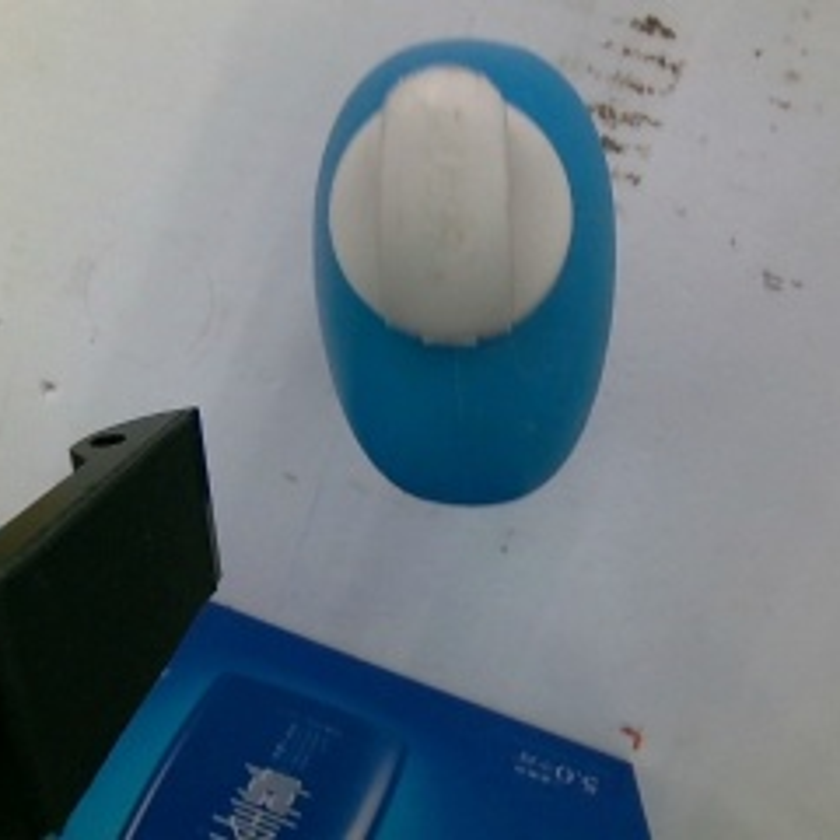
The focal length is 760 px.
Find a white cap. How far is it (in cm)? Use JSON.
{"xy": [453, 201], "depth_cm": 9.2}
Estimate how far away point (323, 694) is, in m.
0.269
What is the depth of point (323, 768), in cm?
22.8
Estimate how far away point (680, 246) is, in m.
0.284
